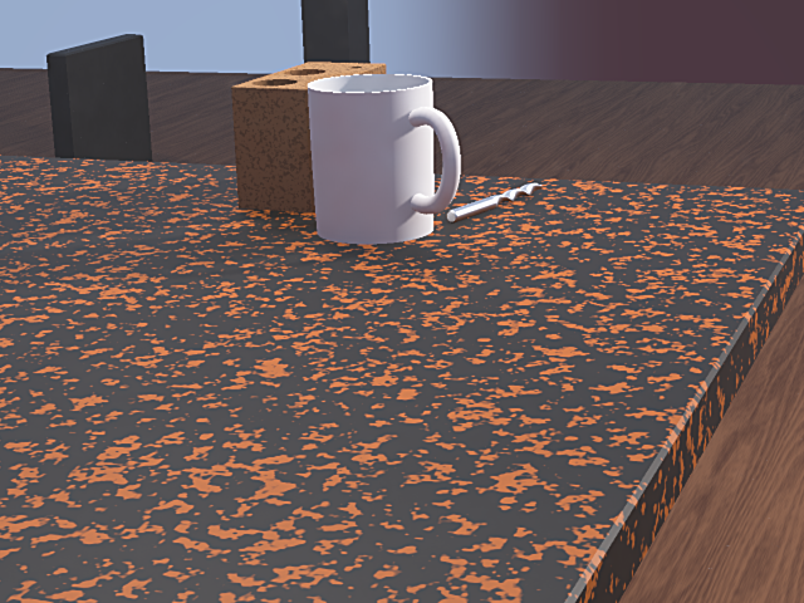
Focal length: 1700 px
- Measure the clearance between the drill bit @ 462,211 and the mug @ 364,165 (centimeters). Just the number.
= 1.0
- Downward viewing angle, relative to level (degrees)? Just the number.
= 16
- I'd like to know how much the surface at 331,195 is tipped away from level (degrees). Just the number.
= 89
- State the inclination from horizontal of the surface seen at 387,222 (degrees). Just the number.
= 88
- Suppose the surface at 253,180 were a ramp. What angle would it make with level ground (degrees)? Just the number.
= 90
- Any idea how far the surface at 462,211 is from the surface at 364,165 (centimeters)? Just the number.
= 8.5
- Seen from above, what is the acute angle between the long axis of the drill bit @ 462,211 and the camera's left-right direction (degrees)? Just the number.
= 53
